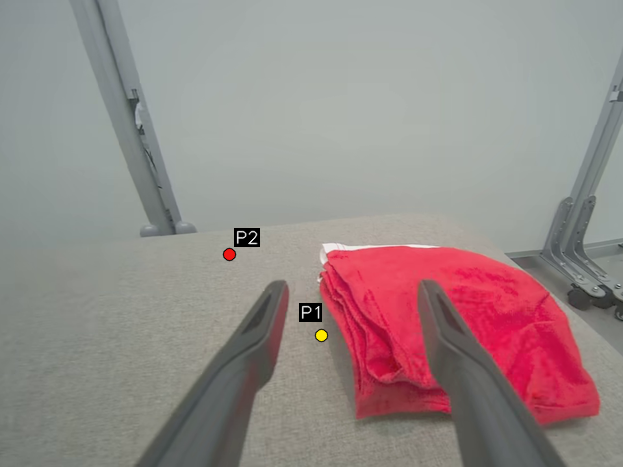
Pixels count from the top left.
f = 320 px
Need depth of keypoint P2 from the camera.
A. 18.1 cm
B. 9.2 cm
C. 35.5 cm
C
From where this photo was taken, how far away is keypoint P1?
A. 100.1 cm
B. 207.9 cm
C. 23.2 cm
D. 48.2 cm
C
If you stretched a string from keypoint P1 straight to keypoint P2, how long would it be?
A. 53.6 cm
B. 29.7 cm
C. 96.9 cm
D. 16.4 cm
D
